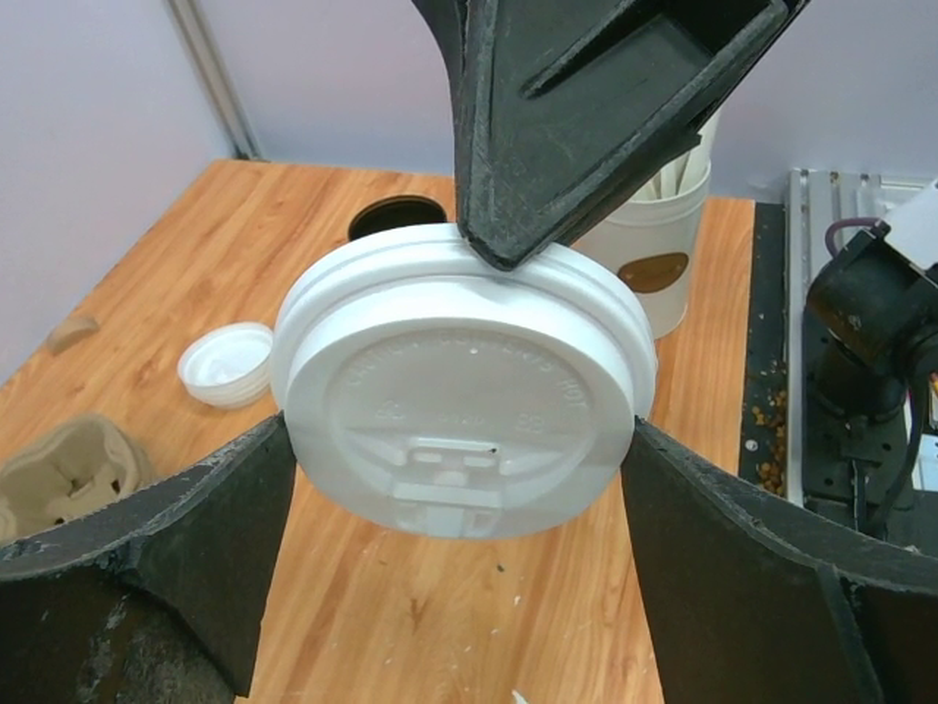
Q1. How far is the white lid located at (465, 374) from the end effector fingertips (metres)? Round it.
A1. 0.03 meters.

